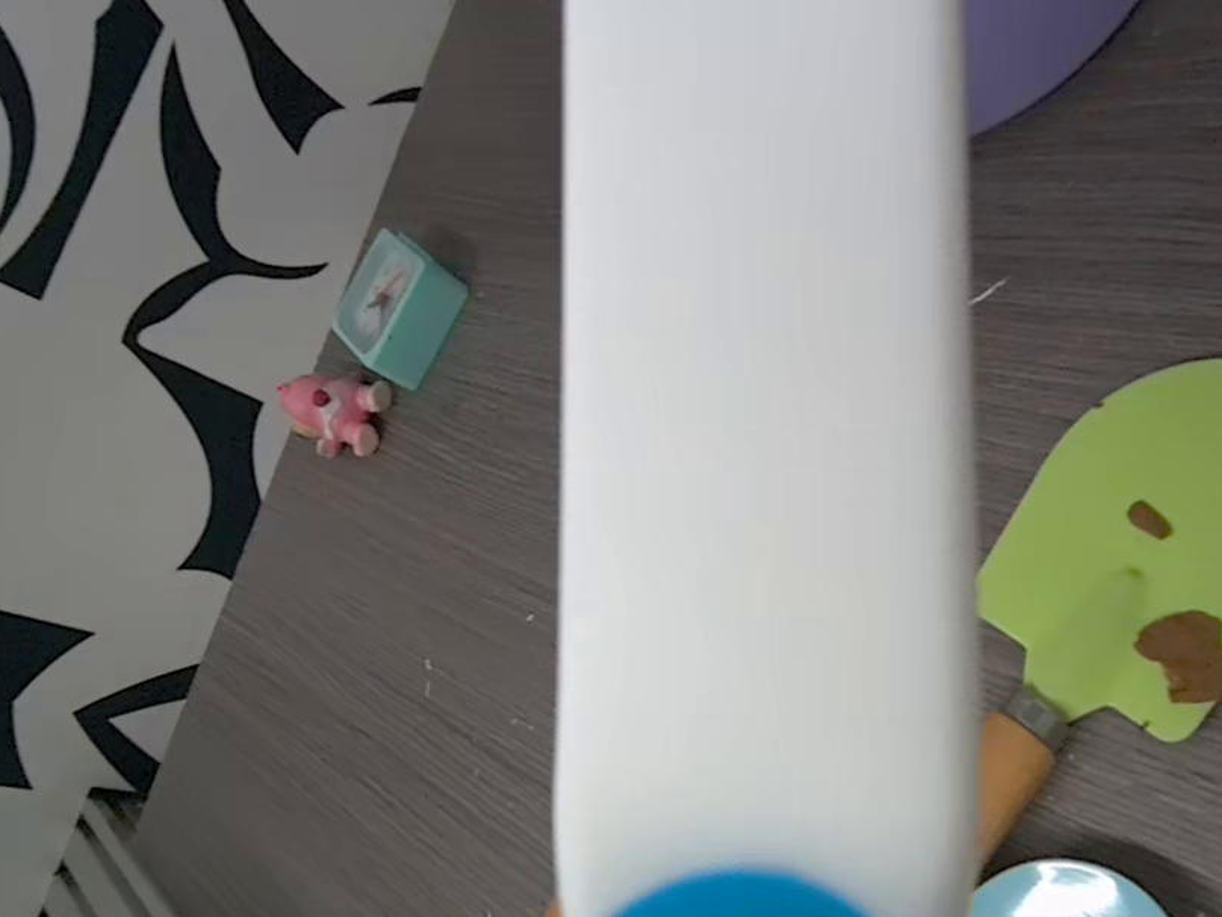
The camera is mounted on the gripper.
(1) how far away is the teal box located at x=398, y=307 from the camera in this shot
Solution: 20.0 in
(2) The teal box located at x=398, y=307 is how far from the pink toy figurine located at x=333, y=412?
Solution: 2.5 in
